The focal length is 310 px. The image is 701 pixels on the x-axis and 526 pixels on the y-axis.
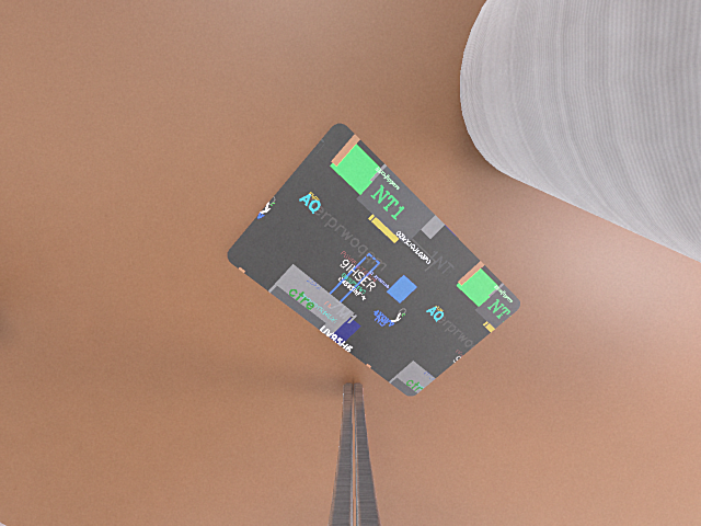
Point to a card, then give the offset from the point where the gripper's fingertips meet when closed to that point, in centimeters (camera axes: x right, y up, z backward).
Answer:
[371,265], offset (0.6, 4.7, 1.7)

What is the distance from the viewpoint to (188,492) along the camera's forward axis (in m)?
0.134

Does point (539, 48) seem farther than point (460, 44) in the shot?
No

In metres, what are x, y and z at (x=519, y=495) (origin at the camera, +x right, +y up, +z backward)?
(0.077, -0.106, -0.144)

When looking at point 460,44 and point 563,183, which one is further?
point 460,44

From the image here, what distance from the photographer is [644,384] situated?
0.124 meters

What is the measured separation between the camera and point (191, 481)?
13.2 cm

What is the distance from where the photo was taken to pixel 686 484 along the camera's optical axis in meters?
0.146

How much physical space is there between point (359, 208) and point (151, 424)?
0.114 meters

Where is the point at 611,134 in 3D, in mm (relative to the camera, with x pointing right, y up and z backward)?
(29, 14, -35)

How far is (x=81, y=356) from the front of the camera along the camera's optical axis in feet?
0.357

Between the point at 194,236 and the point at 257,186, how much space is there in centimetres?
2.5

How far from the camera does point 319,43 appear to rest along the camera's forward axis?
80mm

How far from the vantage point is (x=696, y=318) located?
0.375 ft

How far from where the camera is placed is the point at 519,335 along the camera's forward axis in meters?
0.114

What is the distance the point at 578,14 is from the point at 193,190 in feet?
0.299
